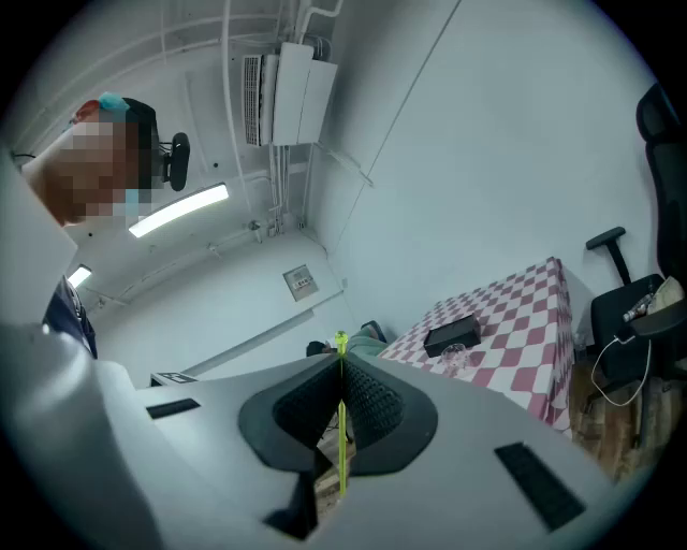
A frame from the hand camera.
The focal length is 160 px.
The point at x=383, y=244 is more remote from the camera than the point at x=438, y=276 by 0.44m.
